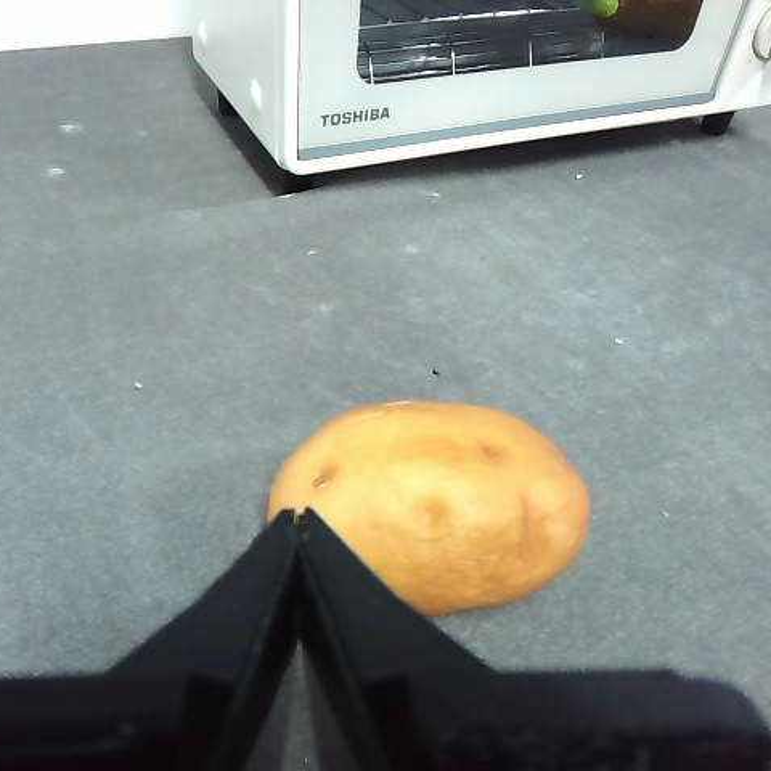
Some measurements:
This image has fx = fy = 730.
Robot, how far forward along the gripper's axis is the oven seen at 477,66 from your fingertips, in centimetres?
Around 34.9 cm.
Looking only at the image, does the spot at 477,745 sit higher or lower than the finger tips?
Lower.
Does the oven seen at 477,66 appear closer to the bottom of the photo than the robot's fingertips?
No.
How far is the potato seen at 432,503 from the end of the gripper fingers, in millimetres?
Around 77 mm.
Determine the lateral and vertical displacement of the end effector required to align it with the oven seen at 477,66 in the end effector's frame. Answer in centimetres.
10.2 cm to the right; 9.6 cm up.
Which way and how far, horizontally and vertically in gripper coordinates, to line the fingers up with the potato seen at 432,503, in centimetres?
3.5 cm to the right; 2.5 cm down.
